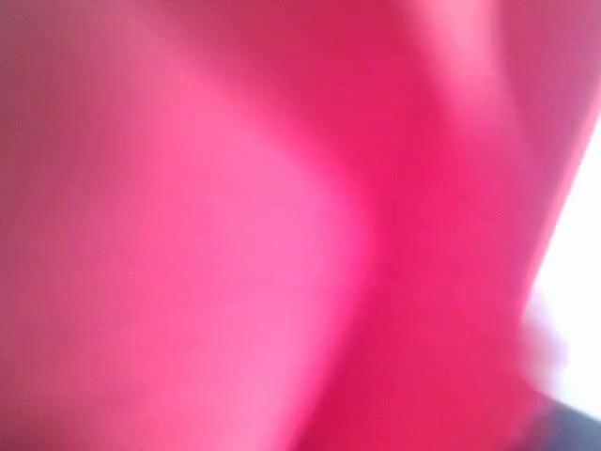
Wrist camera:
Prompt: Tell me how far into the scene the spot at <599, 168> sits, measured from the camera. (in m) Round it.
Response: 0.14

